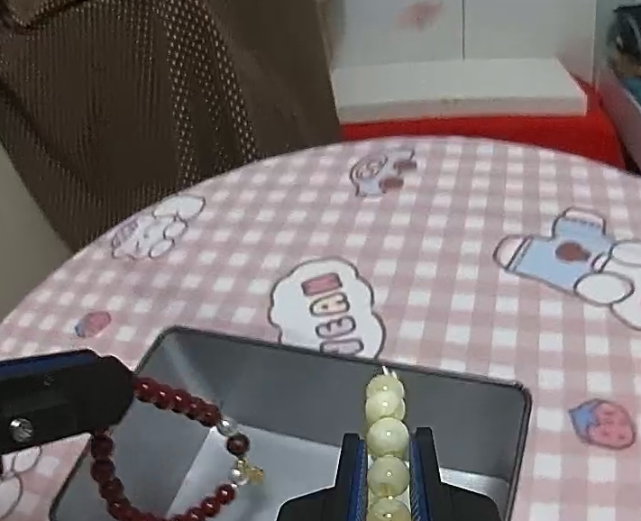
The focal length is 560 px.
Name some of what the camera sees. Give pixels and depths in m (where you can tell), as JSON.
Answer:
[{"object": "tin", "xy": [295, 382], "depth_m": 0.216}, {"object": "red bracelet", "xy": [176, 465]}]

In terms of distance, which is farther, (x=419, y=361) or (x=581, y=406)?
(x=419, y=361)

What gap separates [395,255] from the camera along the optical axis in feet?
1.111

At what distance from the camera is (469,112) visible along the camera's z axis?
4.133ft

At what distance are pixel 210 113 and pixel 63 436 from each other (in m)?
0.768

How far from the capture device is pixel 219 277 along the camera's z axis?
0.353m

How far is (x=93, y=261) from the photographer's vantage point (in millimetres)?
400

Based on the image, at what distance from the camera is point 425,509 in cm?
8.7

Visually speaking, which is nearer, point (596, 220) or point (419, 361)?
point (419, 361)

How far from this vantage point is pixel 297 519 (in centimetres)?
8.9

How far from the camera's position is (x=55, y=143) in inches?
36.56

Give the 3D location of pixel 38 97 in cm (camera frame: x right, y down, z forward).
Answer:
(-49.6, -29.2, 85.9)

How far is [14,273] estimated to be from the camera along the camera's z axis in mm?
941

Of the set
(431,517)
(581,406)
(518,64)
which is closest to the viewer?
(431,517)

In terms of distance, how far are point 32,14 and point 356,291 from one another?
32.10 inches

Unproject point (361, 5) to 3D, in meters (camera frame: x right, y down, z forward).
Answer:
(0.096, -0.707, 1.429)

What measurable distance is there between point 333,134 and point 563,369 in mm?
1063
